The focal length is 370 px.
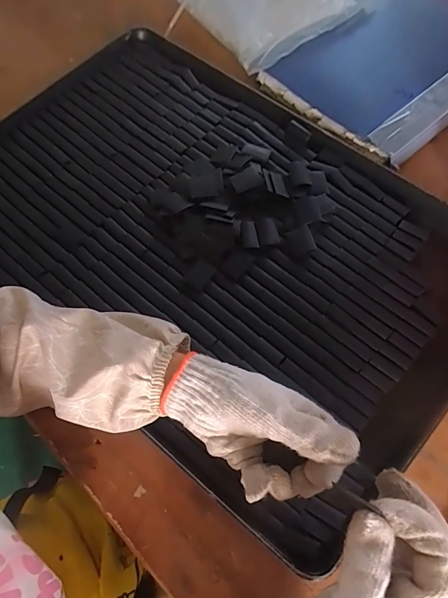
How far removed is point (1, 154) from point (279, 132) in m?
0.341

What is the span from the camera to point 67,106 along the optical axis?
52.3cm

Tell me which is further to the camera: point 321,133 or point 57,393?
point 321,133

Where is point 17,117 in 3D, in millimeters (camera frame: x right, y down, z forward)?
(-263, -220, 515)

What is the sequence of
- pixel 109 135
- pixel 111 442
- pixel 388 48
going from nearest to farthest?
1. pixel 111 442
2. pixel 109 135
3. pixel 388 48

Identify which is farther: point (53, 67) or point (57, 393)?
point (53, 67)

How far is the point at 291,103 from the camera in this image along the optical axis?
53.1 centimetres

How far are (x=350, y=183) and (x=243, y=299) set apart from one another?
0.196m

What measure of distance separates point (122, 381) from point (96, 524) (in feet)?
0.755

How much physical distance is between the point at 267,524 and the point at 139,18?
2.353ft

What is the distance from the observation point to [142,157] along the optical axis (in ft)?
1.579

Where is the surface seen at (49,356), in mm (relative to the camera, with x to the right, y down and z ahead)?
(-136, 47, 279)

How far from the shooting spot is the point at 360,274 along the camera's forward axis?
412mm

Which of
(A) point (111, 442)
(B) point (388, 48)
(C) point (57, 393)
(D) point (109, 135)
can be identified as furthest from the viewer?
(B) point (388, 48)

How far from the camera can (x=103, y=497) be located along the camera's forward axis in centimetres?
32.3

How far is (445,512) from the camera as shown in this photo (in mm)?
303

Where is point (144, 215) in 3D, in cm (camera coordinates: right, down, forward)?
(-9.1, -8.7, 44.1)

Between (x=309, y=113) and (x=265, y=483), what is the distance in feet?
1.511

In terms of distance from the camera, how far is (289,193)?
0.450m

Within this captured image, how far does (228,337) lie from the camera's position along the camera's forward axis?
0.374m

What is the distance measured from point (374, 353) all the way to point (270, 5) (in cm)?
52.1

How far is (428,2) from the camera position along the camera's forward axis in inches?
24.36

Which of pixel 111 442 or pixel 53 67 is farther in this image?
pixel 53 67
